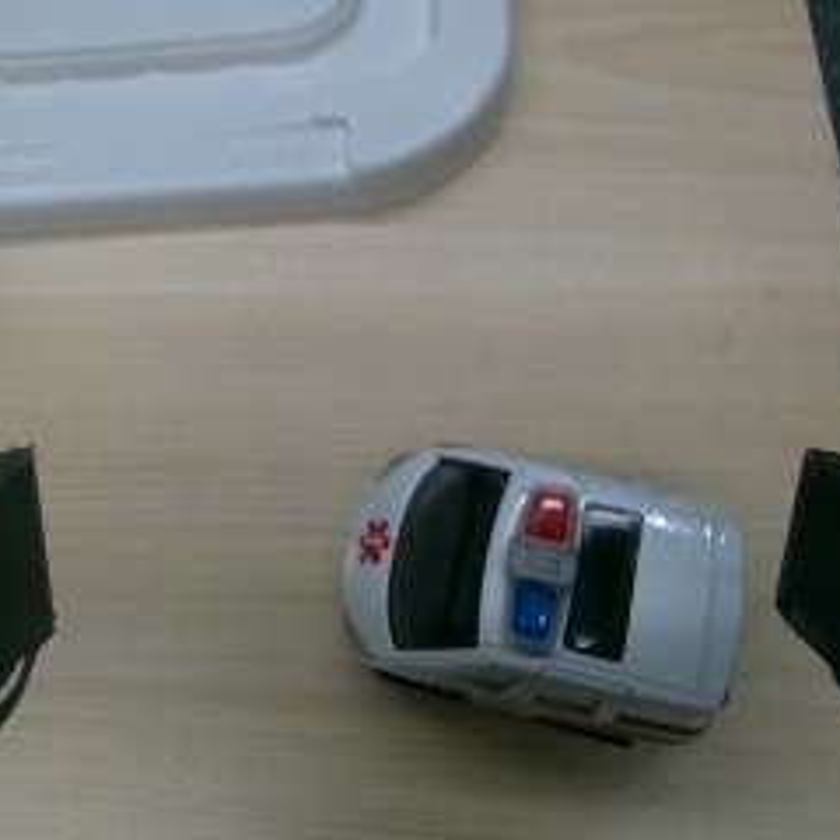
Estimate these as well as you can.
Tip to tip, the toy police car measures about 2.2 inches.
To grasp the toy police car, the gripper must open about 1.5 inches.
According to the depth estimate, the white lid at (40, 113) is 6.9 inches from the camera.
